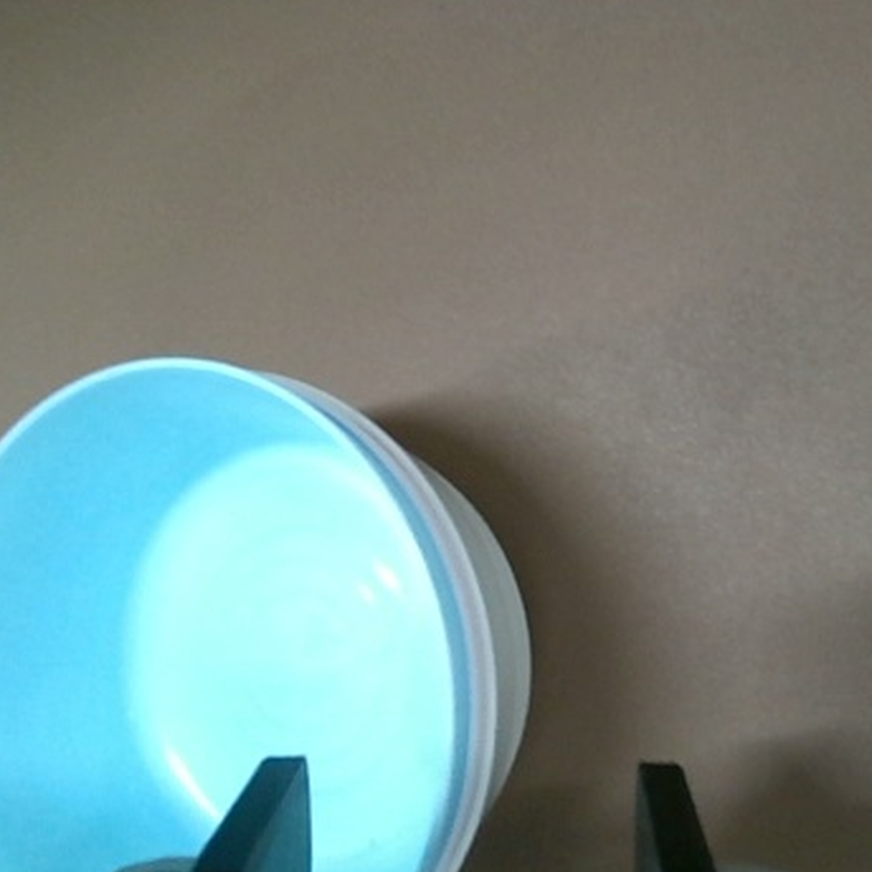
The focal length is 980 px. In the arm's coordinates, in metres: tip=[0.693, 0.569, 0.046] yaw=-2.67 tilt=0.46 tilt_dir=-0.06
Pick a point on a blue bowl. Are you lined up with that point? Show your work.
Blue bowl: pixel (198, 576)
Where the gripper would land: (476, 812)
Gap right in the image ≈ -0.084 m
Gap up in the image ≈ 0.040 m
Image right, in the arm's axes = (cos(yaw), sin(yaw)) = (cos(-2.67), sin(-2.67)) = (-0.891, -0.454)
Image up, in the arm's axes = (-sin(yaw), cos(yaw)) = (0.454, -0.891)
Move = gap right × image right + gap up × image up = -0.084 × (-0.891, -0.454) + 0.040 × (0.454, -0.891) = (0.093, 0.002) m
New position = tip + move = (0.693, 0.569) + (0.093, 0.002) = (0.786, 0.571) m
Distance to move = √(0.093² + 0.002²) = 0.093 m
Lined up (within 0.02 m)? 0.093 ≥ 0.02, so no
